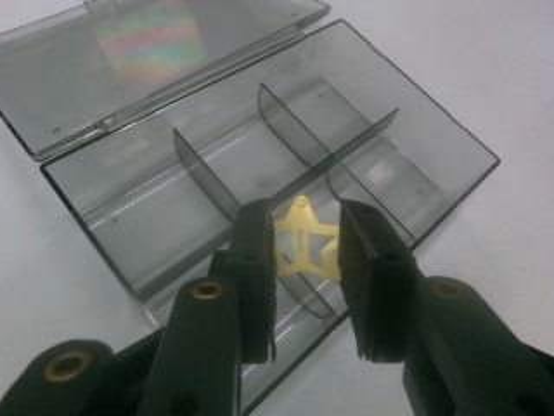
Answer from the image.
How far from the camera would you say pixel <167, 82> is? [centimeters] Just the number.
22.7
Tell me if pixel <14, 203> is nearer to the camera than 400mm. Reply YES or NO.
YES.
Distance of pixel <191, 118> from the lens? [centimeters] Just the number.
21.6
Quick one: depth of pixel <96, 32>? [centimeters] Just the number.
23.2
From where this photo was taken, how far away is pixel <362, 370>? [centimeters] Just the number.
18.1
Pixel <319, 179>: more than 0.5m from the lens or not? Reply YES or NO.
NO.
